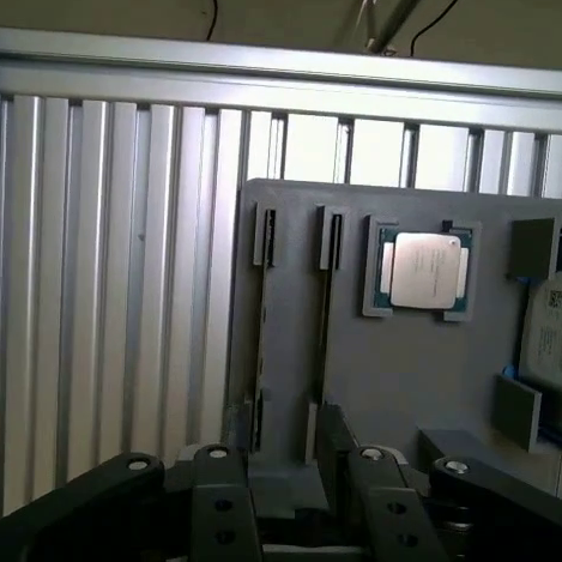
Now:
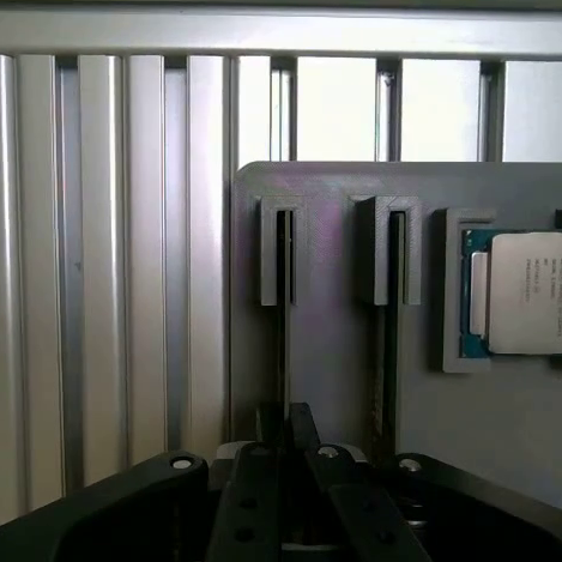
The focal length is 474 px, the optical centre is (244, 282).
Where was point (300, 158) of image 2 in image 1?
[285, 178]
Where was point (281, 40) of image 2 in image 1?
[278, 102]
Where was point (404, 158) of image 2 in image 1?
[351, 181]
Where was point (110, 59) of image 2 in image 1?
[171, 108]
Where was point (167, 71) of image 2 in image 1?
[205, 117]
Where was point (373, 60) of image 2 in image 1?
[336, 118]
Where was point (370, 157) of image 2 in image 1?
[330, 179]
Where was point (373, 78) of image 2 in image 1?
[335, 129]
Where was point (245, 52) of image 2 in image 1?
[255, 108]
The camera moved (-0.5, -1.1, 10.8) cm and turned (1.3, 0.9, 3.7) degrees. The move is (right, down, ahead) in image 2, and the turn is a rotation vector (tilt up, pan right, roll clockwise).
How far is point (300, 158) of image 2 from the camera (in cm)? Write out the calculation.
Same point in image 1: (285, 178)
Lens distortion: small
Corrected for the turn = (285, 178) rotated by (-1.3, -0.9, -3.7) degrees = (271, 187)
Parallax in x = 271 - 300 = -29 px
Pixels from centre = 271 - 244 = 27 px
Depth = (focal length * move right - pixels from centre * move ahead) / parallax = (474 * (-0.5) - 27 * 10.8) / (-29) = (-237 - 291.6) / (-29) = -528.6 / (-29) = 18.2 cm
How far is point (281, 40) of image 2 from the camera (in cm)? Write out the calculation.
Same point in image 1: (278, 102)
Lens distortion: small
Corrected for the turn = (278, 102) rotated by (-1.3, -0.9, -3.7) degrees = (259, 113)
Parallax in y = 113 - 40 = 73 px
Pixels from centre = 113 - 282 = -169 px
Depth = (focal length * move down - pixels from centre * move ahead) / parallax = (474 * (-1.1) - (-169) * 10.8) / 73 = (-521.4 - (-1825.2)) / 73 = 1303.8 / 73 = 17.9 cm
